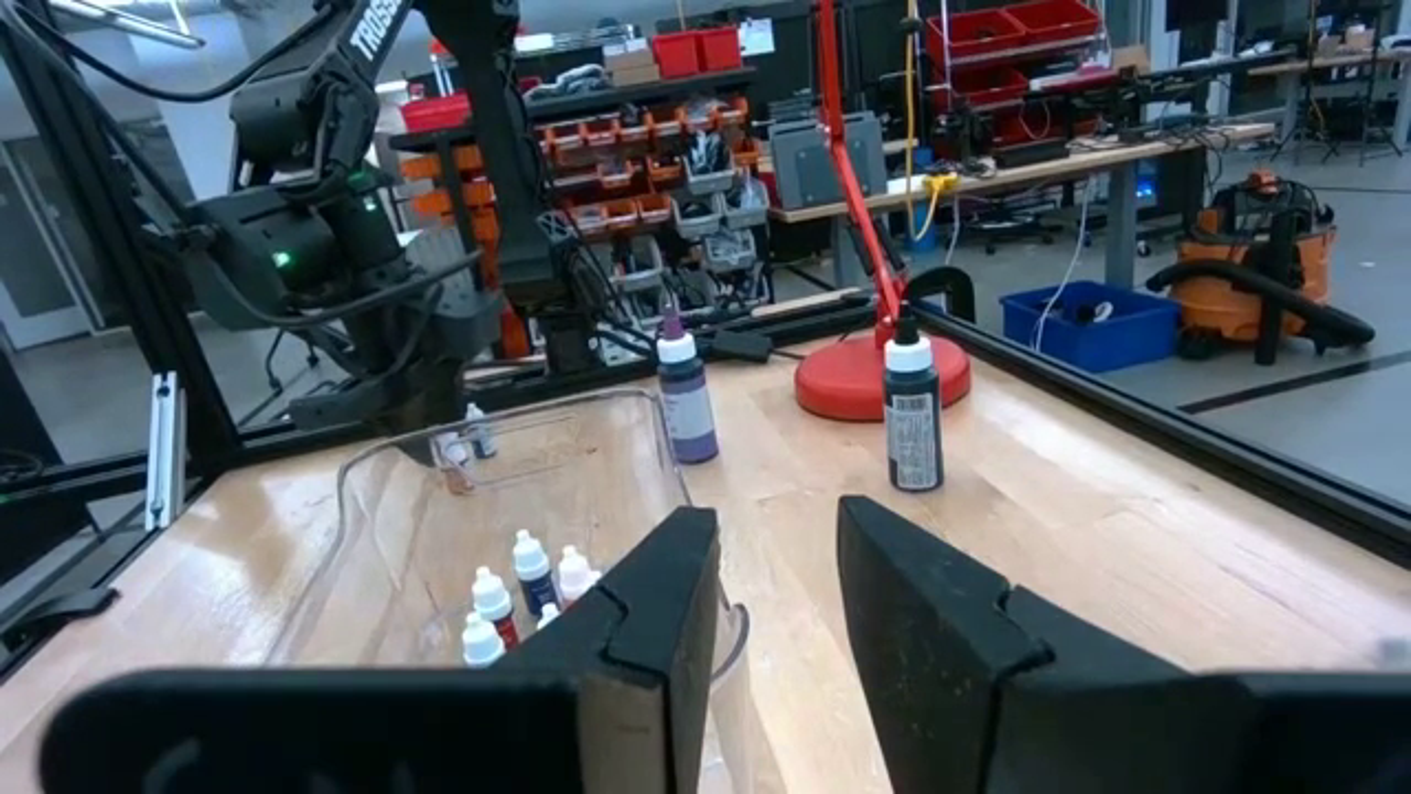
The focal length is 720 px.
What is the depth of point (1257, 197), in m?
1.971
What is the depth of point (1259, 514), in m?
0.379
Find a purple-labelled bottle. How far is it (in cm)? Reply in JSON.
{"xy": [684, 371], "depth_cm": 52.9}
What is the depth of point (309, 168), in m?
0.445
